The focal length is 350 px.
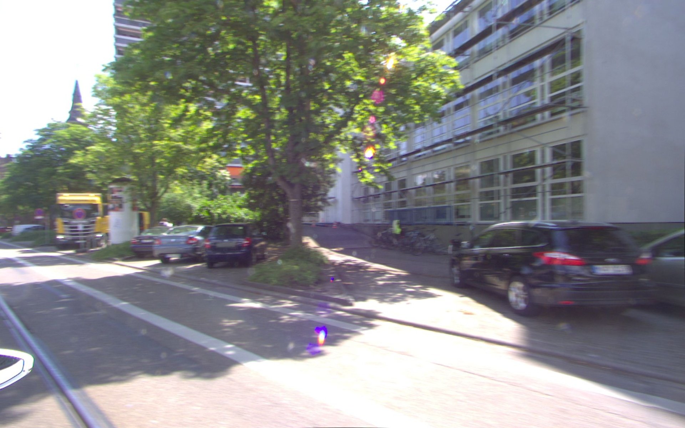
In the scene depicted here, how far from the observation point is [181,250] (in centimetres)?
1314

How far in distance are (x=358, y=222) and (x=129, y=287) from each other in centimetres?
2101

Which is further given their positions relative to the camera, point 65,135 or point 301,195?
point 65,135

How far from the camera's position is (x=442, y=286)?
8.59 m

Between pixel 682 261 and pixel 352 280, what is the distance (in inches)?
252

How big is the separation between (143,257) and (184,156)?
26.1 ft

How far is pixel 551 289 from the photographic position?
5.02 metres

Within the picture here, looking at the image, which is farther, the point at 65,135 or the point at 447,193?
the point at 65,135

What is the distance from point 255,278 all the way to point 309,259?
3204mm

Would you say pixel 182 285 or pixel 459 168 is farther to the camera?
pixel 459 168

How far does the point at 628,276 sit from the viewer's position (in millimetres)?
4932

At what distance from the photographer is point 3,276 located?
10.7 metres

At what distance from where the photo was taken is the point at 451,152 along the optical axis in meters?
18.3

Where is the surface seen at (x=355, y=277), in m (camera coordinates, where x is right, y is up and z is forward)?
(0.34, -1.54, 9.84)

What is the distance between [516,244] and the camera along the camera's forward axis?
6.12m

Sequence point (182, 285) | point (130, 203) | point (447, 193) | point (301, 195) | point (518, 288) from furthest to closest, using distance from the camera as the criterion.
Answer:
point (130, 203)
point (447, 193)
point (301, 195)
point (182, 285)
point (518, 288)

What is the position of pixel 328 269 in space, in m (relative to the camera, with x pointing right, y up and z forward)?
(-0.46, -1.49, 11.09)

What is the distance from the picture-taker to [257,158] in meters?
18.2

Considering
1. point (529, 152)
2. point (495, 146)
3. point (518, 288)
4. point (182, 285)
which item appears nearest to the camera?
point (518, 288)

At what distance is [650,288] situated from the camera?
4.80 metres

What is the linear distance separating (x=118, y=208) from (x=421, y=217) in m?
18.4

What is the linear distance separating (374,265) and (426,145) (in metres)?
10.7

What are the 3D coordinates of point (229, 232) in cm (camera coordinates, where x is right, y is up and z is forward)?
(-393, -38, 1218)
